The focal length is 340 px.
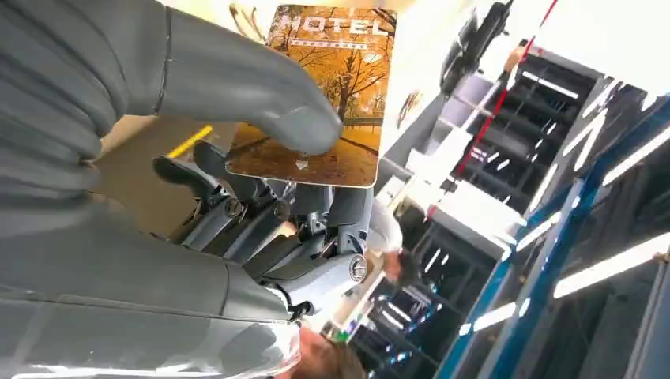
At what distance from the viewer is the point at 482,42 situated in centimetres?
71.3

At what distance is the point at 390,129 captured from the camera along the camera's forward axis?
727 mm

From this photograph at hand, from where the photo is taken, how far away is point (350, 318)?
2.68 m

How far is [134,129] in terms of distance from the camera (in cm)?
50.4

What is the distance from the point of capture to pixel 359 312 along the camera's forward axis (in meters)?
2.74

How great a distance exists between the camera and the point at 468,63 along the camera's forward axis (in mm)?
749

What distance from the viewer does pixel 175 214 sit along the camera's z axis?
0.38 metres

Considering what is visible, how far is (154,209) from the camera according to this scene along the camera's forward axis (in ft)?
1.27
